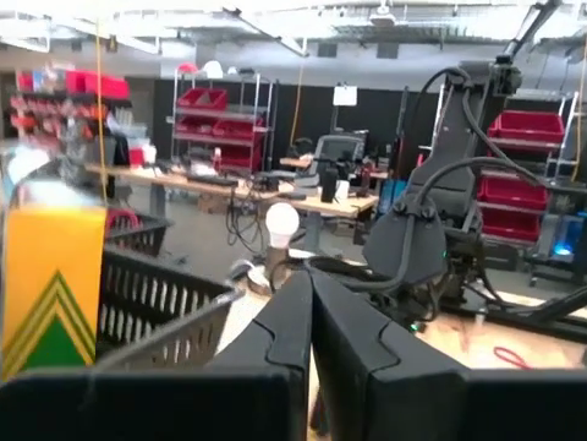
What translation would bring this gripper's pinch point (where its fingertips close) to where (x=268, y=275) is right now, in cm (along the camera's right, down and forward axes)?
(-5.1, 7.9, 61.0)

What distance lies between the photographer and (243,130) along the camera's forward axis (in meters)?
4.782

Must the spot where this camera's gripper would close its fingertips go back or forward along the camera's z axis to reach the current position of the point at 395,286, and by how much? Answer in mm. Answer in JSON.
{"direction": "forward", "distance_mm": 208}

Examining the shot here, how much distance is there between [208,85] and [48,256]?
204.03 inches

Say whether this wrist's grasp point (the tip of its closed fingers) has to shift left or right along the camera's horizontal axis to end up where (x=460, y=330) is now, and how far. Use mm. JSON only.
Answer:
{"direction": "right", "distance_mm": 261}

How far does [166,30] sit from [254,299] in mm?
5143

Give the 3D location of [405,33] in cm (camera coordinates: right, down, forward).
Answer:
(124.8, -209.2, 450.3)

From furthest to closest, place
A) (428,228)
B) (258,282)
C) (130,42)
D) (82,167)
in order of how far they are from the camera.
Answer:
(130,42) → (82,167) → (258,282) → (428,228)

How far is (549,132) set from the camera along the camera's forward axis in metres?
3.611

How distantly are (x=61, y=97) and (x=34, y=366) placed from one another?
3033mm

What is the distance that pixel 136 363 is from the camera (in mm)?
132

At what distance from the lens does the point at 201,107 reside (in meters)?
4.899

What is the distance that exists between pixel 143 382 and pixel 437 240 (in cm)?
32.0

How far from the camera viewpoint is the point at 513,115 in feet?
12.053

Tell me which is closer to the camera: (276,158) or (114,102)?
(114,102)

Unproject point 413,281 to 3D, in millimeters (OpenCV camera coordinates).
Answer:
(94, 48, 315)

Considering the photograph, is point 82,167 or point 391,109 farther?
point 391,109

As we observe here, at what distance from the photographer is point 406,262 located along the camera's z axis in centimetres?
31.9

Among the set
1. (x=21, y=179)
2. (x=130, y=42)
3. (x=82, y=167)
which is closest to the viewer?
(x=21, y=179)

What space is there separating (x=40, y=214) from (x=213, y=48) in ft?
17.415

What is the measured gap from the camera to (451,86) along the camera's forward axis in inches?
18.79

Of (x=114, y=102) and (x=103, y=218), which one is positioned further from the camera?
(x=114, y=102)

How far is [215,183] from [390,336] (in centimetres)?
228.9

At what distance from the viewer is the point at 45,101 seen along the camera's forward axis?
8.759 feet

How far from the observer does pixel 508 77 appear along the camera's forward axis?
49.8 centimetres

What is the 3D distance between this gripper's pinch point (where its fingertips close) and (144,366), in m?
0.071

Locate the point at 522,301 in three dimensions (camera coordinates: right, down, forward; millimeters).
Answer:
(421, 150, 743)
